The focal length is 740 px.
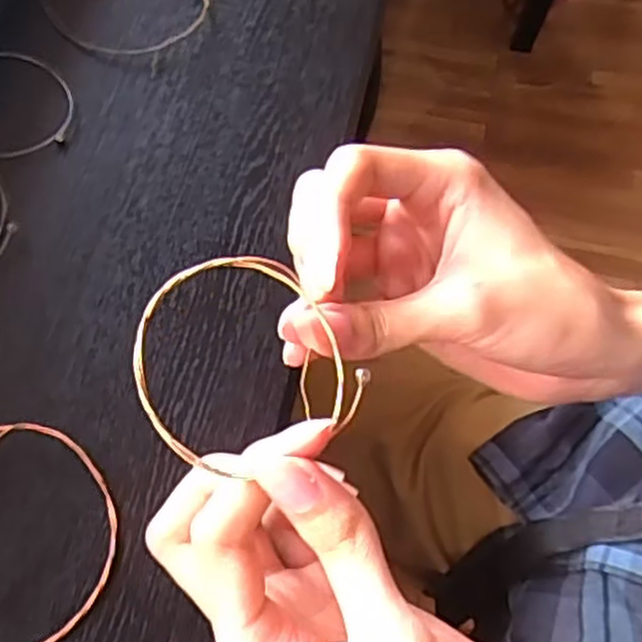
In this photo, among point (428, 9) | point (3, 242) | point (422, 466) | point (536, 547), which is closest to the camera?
point (3, 242)

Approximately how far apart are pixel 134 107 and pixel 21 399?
0.163m

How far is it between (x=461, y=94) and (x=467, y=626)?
0.978 metres

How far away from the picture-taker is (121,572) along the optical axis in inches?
11.55

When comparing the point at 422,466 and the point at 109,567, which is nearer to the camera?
the point at 109,567

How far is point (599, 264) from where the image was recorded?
1.173m

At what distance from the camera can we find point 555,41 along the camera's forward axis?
54.42 inches

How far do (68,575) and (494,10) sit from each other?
1358 mm

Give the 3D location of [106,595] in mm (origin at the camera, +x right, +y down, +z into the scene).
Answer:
(-86, 109, 289)

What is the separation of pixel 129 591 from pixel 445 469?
272 mm

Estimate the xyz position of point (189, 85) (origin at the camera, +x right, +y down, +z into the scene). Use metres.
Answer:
(-0.070, -0.125, 0.385)

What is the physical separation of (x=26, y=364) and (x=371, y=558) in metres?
0.186

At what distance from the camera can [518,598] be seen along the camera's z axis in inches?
18.16

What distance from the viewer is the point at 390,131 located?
1.314 m

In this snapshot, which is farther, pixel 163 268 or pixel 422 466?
pixel 422 466

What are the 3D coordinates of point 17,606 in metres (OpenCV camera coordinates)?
(-0.119, 0.112, 0.280)

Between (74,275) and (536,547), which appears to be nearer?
(74,275)

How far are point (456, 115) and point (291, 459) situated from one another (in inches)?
45.92

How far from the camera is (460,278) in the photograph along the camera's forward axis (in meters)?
0.259

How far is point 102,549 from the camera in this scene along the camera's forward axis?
0.969ft

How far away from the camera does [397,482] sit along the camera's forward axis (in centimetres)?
52.0

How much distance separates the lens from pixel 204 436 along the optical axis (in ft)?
1.061

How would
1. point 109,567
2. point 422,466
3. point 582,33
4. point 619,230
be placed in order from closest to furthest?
point 109,567 < point 422,466 < point 619,230 < point 582,33
